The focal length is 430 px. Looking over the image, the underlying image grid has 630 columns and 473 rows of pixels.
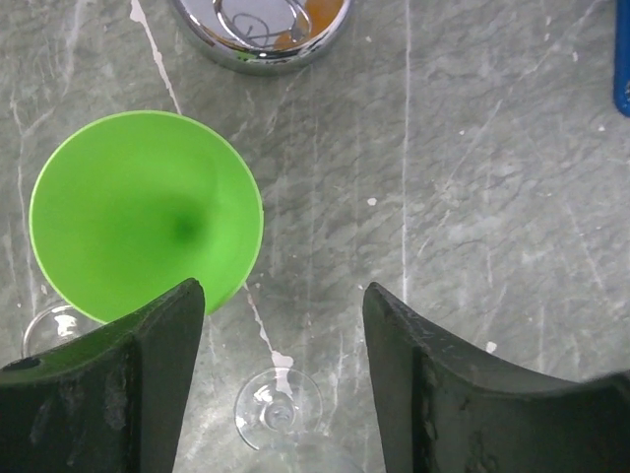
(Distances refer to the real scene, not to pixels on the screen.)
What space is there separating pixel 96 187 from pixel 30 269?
0.568ft

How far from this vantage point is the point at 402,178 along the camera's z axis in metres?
0.348

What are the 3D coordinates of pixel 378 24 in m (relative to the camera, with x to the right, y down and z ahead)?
(0.051, -0.172, 0.345)

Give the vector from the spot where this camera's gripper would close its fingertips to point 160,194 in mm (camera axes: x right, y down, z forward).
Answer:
(-70, -41, 73)

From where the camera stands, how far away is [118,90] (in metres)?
0.308

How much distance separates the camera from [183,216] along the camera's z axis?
25.4cm

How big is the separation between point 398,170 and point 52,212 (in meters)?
0.258

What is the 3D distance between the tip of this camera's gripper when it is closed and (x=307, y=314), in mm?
188

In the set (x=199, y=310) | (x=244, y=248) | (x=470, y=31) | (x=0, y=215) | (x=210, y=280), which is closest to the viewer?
(x=199, y=310)

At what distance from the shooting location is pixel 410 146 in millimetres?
349

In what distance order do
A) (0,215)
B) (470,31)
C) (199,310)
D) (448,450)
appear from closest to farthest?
(448,450)
(199,310)
(0,215)
(470,31)

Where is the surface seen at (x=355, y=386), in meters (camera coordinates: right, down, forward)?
(0.032, 0.120, 0.339)

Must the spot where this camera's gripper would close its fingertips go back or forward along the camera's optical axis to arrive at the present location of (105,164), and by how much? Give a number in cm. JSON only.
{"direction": "forward", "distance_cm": 1.9}

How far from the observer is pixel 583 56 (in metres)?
0.380

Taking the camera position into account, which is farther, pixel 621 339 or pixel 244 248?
pixel 621 339

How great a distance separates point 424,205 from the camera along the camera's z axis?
0.351 meters

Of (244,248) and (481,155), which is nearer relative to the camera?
(244,248)

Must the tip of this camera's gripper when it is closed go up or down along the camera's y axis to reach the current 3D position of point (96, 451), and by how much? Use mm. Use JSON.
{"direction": "down", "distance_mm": 18}

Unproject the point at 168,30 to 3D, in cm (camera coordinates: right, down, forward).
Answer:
(-11.0, -15.5, 31.5)

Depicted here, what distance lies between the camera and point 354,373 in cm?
33.9

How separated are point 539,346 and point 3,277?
427 mm

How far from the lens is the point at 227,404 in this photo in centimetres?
32.0

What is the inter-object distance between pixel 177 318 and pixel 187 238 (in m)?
0.160

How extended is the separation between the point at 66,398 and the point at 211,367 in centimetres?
27.3

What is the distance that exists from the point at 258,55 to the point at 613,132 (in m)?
0.319

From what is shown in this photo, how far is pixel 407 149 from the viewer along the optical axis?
1.143ft
